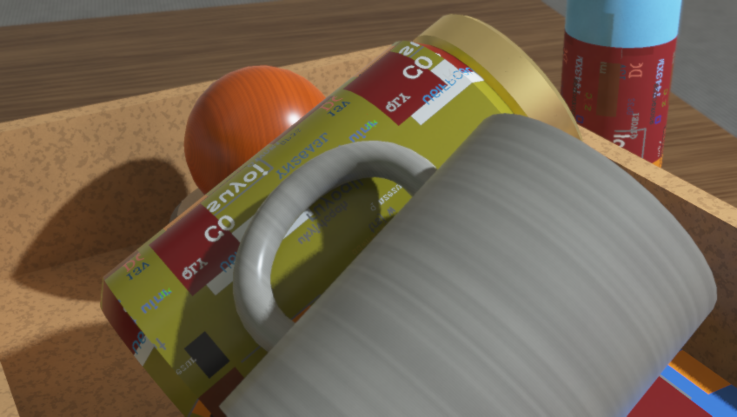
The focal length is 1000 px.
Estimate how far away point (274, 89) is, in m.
0.402
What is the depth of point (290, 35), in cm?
78.8
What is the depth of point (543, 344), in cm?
20.3
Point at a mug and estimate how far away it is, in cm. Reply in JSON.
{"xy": [476, 287], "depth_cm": 20.5}
